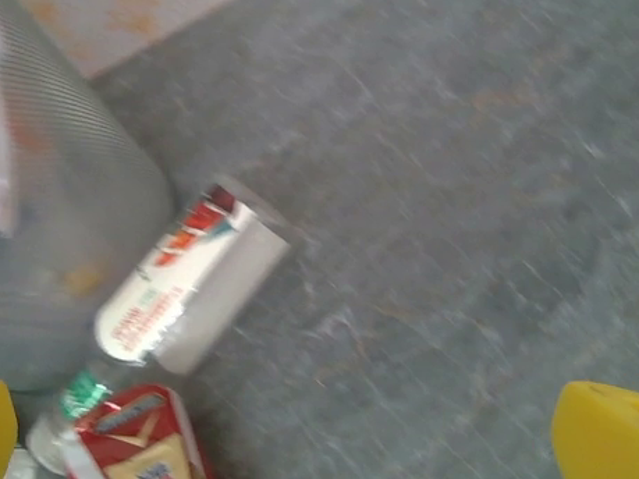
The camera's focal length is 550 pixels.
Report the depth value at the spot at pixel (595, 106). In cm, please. approximately 34.8cm
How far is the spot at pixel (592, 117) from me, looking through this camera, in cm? approximately 34.5cm
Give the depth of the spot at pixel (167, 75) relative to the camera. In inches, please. approximately 20.4in
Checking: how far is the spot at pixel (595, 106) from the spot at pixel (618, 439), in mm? approximately 316mm
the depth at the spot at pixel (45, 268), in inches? approximately 11.7in
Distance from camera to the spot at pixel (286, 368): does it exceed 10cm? yes
